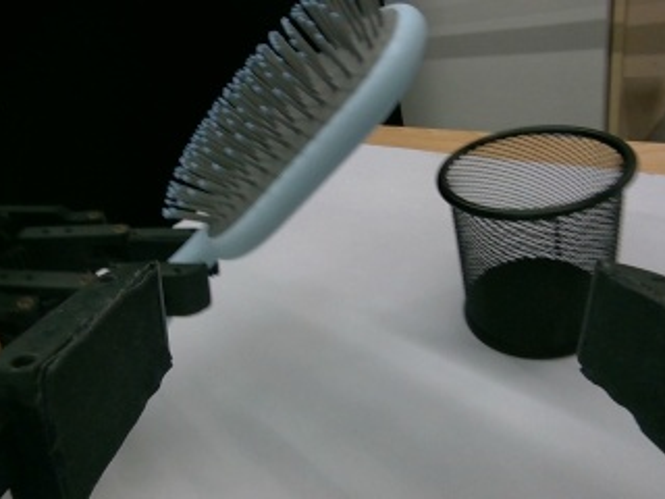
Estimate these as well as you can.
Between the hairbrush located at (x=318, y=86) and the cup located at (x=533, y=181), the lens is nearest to the hairbrush.
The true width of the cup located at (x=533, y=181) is 8.0 centimetres.
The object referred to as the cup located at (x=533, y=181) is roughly 12.5 centimetres long.
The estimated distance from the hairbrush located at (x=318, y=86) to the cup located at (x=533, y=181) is 15.5 centimetres.
